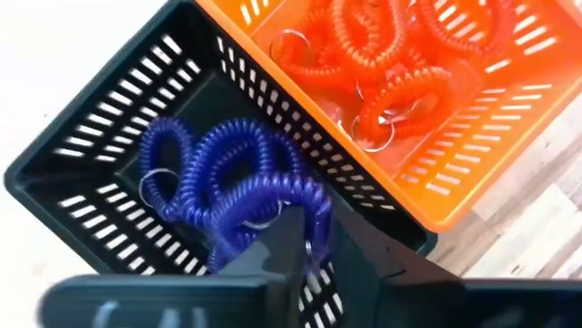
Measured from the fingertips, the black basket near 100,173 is 5.0 inches away.
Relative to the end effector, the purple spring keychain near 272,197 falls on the left.
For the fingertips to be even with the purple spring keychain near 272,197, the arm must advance 0.7 inches.
